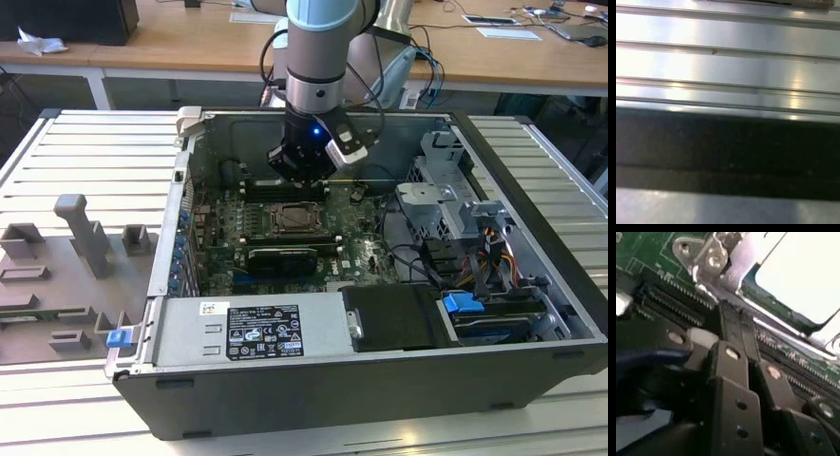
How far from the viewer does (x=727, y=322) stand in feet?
0.472

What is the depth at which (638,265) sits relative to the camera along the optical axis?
0.158 metres

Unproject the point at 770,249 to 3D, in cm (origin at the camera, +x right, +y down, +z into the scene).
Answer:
(1.6, -3.7, 14.9)

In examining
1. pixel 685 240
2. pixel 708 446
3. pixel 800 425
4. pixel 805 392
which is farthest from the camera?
pixel 805 392

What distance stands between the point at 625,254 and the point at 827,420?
10.2 centimetres

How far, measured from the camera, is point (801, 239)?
14.6cm

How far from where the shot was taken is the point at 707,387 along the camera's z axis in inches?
3.90

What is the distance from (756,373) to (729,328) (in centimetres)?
2.5

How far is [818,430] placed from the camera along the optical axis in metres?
0.099

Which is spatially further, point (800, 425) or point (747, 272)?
point (747, 272)

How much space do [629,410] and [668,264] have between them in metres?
0.075

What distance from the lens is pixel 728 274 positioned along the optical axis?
6.05 inches

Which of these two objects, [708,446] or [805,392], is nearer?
[708,446]

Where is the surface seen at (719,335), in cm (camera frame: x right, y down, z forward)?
(-0.3, -0.3, 13.8)

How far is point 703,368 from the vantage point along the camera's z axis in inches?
4.47

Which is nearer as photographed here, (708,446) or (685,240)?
(708,446)

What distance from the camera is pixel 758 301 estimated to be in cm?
16.5

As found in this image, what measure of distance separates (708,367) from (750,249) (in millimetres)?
59

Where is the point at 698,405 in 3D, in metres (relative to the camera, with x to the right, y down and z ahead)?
(-0.008, 0.016, 0.099)

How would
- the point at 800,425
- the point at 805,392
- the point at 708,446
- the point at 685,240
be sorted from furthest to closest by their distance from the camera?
the point at 805,392
the point at 685,240
the point at 800,425
the point at 708,446

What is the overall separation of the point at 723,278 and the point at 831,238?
44 millimetres

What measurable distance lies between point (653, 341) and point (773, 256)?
6.9 cm

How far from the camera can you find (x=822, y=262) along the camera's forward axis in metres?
0.151
